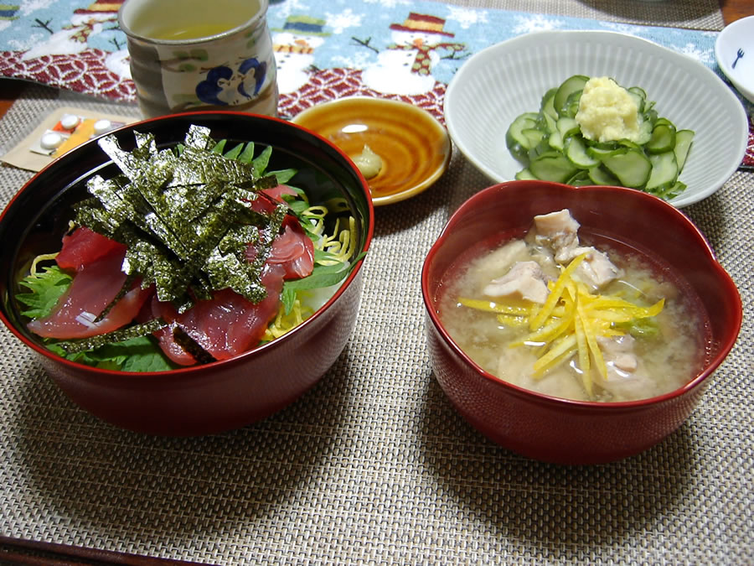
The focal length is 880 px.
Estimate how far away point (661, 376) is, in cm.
33.3
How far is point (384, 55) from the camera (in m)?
0.554
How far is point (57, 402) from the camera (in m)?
0.367
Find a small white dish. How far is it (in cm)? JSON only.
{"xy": [596, 55], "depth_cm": 49.9}
